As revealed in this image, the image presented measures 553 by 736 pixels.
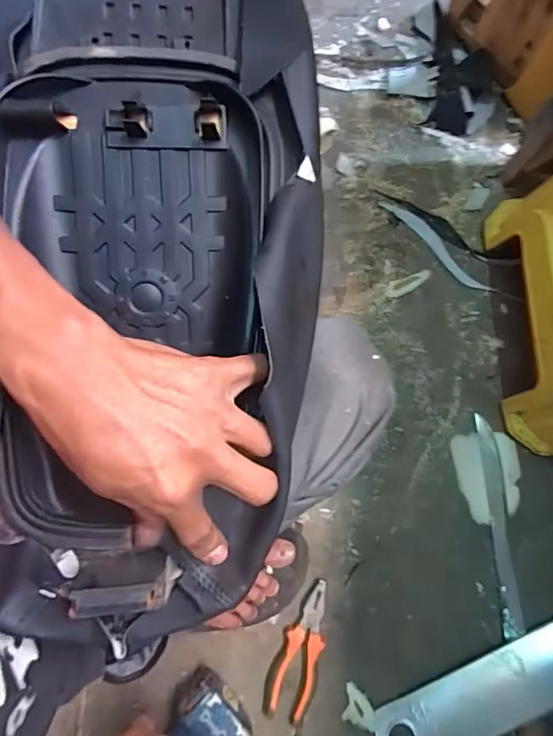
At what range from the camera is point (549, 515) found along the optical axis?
63.0cm

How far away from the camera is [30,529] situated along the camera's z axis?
34.5 centimetres

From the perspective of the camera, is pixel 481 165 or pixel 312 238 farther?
pixel 481 165

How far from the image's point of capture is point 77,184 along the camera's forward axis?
0.367m

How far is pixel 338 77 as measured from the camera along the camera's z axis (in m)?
0.719

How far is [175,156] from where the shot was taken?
364 mm

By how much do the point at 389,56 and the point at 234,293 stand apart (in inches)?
23.79

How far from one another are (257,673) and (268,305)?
0.558m

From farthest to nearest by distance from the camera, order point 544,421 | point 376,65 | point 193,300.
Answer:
point 376,65 → point 544,421 → point 193,300

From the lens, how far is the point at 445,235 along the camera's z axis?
688 millimetres

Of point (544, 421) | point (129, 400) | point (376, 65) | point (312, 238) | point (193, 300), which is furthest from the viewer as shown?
point (376, 65)

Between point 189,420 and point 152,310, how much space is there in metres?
0.144

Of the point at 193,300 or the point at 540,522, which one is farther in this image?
the point at 540,522

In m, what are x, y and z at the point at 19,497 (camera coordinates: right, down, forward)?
(-0.164, 0.078, 0.349)

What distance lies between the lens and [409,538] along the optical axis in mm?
659

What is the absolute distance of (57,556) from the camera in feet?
1.129

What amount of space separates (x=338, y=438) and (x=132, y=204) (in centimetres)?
25.1

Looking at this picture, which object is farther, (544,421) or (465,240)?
(465,240)

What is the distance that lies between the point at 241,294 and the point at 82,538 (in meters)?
0.200

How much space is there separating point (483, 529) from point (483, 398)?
0.567 feet

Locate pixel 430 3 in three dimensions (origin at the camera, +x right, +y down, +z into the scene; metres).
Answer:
(0.258, -0.613, 0.695)

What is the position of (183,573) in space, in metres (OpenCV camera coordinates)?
(-0.056, 0.127, 0.341)

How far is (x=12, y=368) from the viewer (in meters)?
0.264
